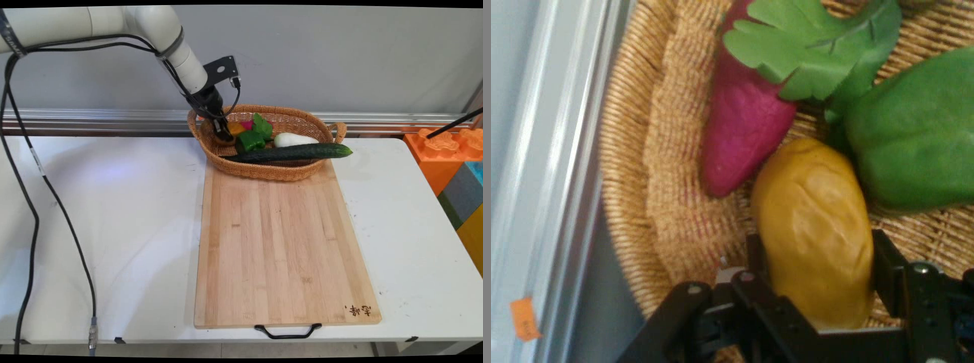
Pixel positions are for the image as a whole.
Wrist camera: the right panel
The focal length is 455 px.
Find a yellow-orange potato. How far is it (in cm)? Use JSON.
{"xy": [815, 227], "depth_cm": 16.7}
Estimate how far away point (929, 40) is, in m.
0.244
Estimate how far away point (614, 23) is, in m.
0.375
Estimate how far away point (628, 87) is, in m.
0.207
